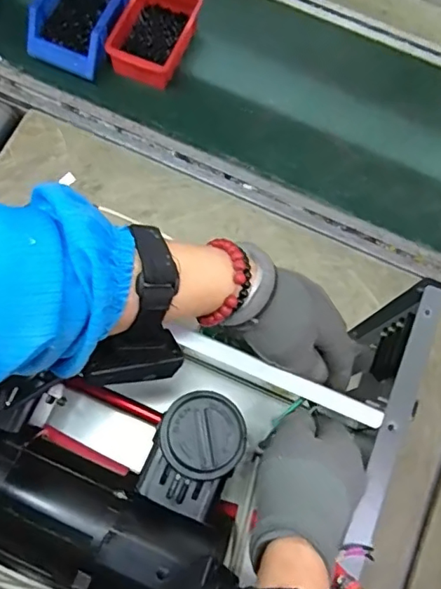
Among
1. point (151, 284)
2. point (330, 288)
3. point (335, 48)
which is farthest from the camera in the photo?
point (335, 48)

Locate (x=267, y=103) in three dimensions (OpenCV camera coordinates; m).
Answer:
(0.066, -0.275, 0.766)

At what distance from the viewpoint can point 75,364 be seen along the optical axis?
32.4cm

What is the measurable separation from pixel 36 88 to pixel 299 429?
65.1cm

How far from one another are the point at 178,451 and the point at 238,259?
0.478ft

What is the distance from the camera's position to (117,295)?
0.306 meters

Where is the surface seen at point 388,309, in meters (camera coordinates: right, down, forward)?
(0.175, 0.016, 0.559)

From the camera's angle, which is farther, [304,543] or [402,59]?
[402,59]

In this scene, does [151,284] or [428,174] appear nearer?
[151,284]

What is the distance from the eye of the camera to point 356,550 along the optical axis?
0.385 meters

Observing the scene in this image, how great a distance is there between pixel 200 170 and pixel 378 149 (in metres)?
0.258

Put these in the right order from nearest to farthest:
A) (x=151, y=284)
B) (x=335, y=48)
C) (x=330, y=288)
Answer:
(x=151, y=284)
(x=330, y=288)
(x=335, y=48)

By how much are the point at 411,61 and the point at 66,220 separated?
2.338 feet

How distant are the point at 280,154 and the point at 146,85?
8.77 inches

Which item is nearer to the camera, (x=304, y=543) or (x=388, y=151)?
(x=304, y=543)

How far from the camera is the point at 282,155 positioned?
0.765 meters

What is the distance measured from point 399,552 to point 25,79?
0.814 meters

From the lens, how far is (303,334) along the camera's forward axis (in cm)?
38.4

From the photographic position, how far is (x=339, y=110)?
77.2cm

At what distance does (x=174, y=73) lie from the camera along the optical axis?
786 mm

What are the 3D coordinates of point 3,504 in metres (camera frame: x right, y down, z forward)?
(-0.167, 0.161, 0.397)

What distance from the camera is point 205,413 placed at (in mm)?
387

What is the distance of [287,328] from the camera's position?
37.6cm
